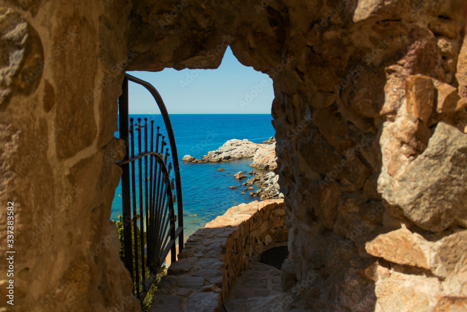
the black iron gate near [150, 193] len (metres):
1.64
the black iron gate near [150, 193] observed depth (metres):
3.18
